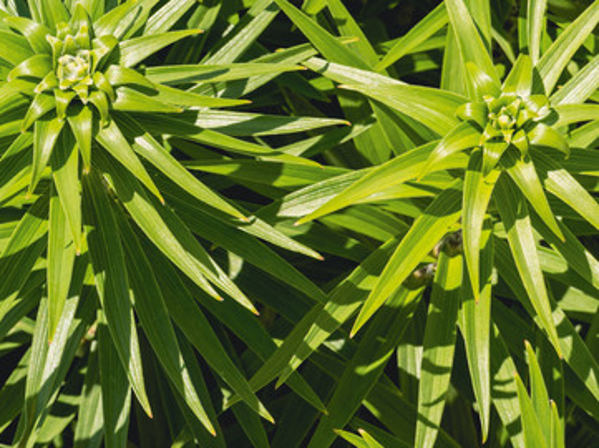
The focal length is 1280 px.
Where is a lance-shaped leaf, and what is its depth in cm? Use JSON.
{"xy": [113, 282], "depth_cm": 56.3}
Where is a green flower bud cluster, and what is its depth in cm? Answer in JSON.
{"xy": [70, 68], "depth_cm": 50.2}
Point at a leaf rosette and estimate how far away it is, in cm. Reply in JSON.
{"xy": [72, 156], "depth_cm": 50.9}
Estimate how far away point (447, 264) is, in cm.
59.0
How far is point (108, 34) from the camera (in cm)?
51.7
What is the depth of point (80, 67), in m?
0.50
